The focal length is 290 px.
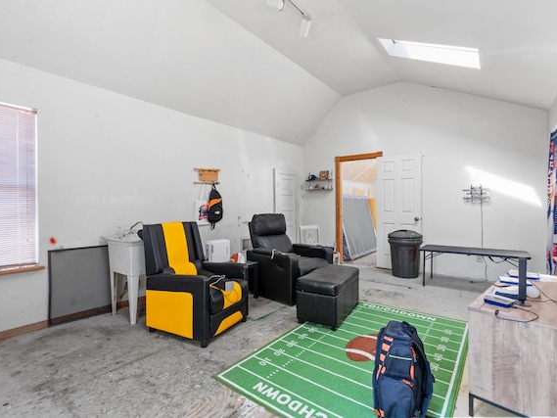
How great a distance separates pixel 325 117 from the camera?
6.20 meters

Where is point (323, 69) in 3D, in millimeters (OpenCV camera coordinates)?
(731, -2262, 4691)

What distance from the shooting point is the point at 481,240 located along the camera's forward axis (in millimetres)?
4588

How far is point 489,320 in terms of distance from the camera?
1571mm

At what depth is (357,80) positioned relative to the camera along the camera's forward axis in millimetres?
5132

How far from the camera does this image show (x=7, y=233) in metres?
2.73

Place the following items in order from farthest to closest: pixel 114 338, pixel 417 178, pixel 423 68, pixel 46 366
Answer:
pixel 417 178 → pixel 423 68 → pixel 114 338 → pixel 46 366

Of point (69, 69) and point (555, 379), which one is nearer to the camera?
point (555, 379)

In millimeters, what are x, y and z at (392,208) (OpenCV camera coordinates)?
(2116, -19, 5387)

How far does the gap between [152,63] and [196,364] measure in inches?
126

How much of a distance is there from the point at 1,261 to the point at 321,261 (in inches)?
133

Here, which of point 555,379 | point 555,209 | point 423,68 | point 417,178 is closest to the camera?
point 555,379

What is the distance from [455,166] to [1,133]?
590 centimetres

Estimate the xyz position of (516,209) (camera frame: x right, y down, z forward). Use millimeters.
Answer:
(3555, -1, 4328)

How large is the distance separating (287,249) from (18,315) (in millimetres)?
3033

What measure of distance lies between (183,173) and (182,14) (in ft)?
6.40

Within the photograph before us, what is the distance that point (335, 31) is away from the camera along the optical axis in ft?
11.4

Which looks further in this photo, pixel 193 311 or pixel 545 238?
pixel 545 238

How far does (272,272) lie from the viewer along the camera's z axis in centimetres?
358

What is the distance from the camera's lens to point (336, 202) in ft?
20.2

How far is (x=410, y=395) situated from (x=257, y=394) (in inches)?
36.0

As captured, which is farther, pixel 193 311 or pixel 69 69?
pixel 69 69

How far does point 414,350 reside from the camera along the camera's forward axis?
1702 millimetres
